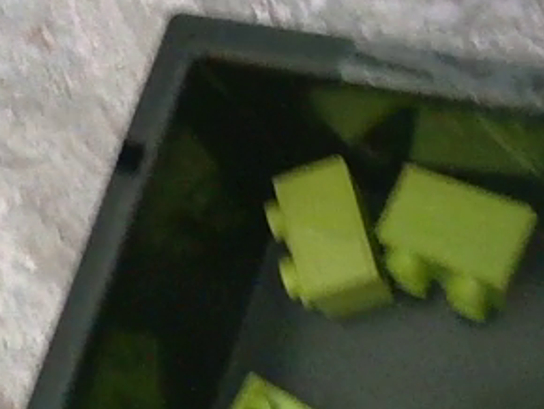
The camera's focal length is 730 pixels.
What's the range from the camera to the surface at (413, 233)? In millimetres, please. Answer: 178
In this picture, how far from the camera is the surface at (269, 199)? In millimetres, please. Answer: 211
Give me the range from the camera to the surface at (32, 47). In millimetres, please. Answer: 275
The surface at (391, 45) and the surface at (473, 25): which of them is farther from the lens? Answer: surface at (473, 25)
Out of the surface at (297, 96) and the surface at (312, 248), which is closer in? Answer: surface at (297, 96)
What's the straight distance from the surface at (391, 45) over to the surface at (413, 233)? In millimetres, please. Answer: 52
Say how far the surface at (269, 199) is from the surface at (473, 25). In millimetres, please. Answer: 80
